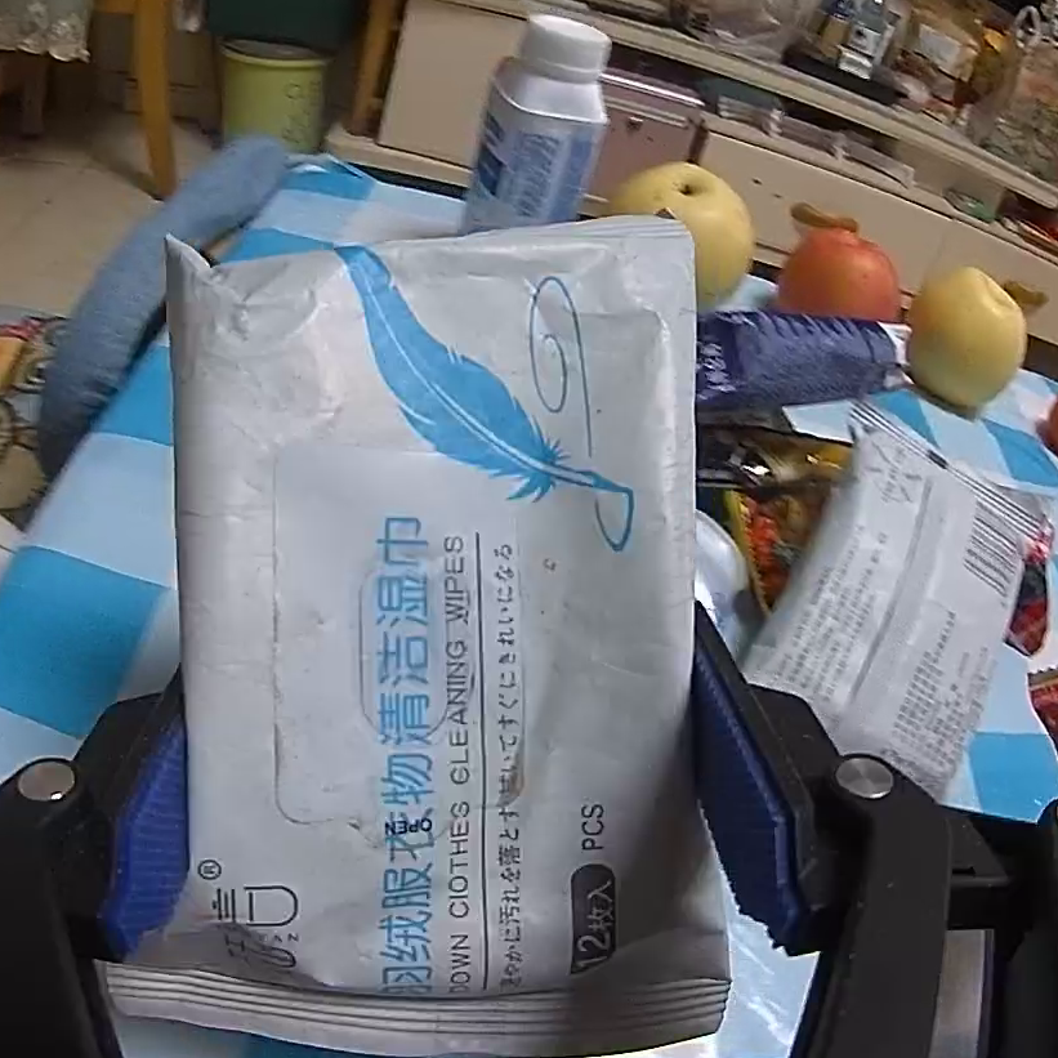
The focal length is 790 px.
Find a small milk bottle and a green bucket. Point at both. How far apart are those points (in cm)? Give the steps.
Small milk bottle: pixel (543, 124), depth ≈ 33.5 cm
Green bucket: pixel (271, 83), depth ≈ 135.5 cm
Gap across the image ≈ 63.0 cm
Depth gap = 135.5 - 33.5 = 102.0 cm
Total distance = √(gap across the image² + depth gap²) = √(63.0² + 102.0²) = 119.9 cm
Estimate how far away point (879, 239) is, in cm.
135.9
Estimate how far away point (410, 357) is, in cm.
11.1
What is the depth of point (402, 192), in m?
0.466
